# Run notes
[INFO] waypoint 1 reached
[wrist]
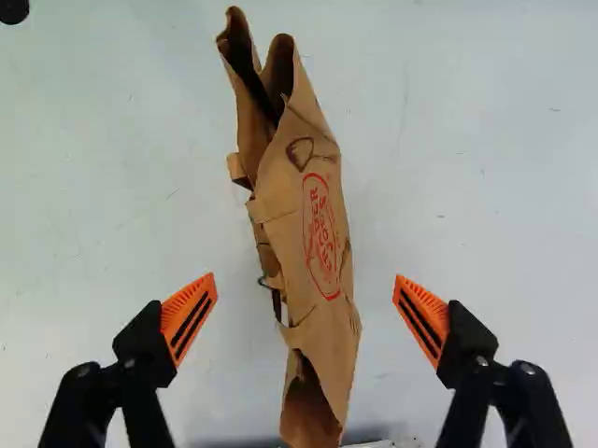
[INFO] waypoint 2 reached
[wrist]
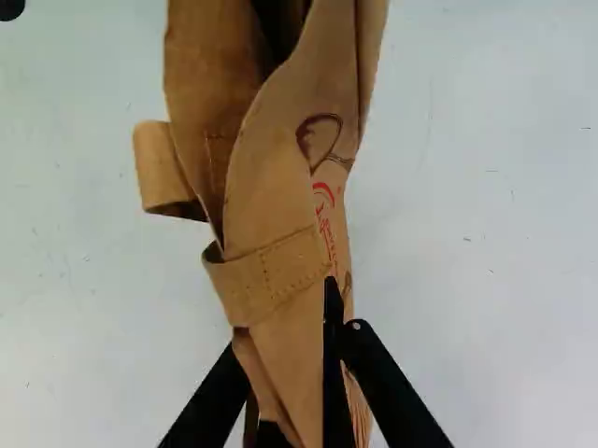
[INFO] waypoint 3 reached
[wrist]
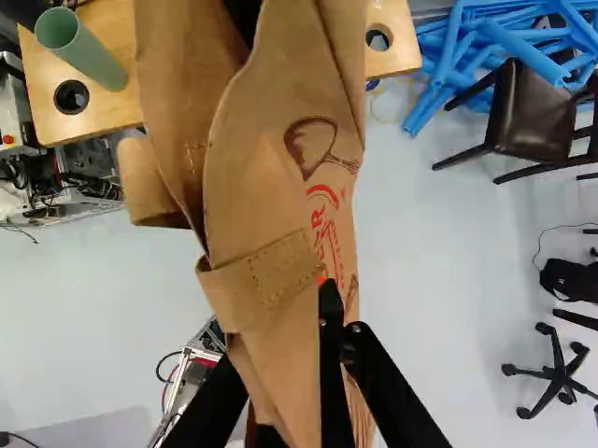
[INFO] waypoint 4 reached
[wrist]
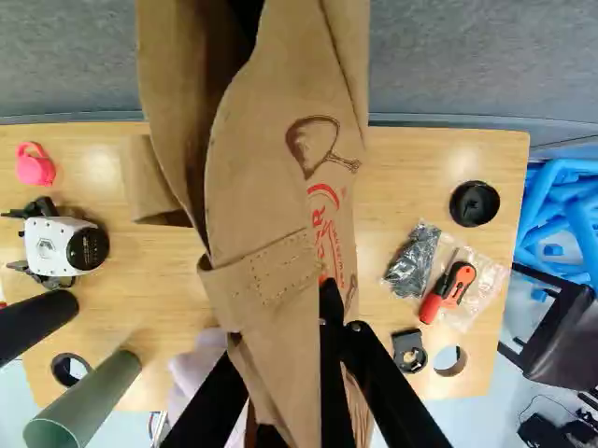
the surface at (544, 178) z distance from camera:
99.1 cm
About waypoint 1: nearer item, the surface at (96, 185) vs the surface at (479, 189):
the surface at (96, 185)
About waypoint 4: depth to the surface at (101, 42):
23.2 cm
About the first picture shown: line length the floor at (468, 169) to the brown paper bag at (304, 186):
48.3 cm
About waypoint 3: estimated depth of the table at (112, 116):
56.0 cm
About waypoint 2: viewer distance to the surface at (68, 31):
38.4 cm
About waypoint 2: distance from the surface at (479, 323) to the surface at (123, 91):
85.5 cm
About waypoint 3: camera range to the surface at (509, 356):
144.7 cm
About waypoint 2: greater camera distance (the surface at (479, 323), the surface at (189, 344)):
the surface at (479, 323)
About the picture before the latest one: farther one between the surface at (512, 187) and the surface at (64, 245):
the surface at (512, 187)
